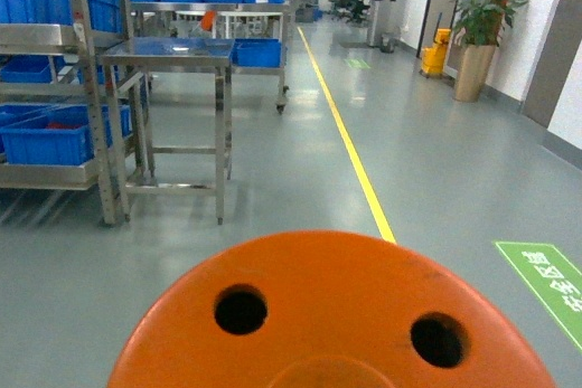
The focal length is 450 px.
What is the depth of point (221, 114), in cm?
196.3
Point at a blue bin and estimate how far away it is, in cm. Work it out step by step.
Location: (30, 143)
Endpoints: (5, 147), (89, 133)
Span in pixels = √((89 - 5)² + (147 - 133)²) = 85 px
True span ≈ 35.7 cm
Depth = focal length × true span / span in pixels = 450 × 35.7 / 85 = 189.0 cm
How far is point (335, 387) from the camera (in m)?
0.069
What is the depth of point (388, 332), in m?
0.076
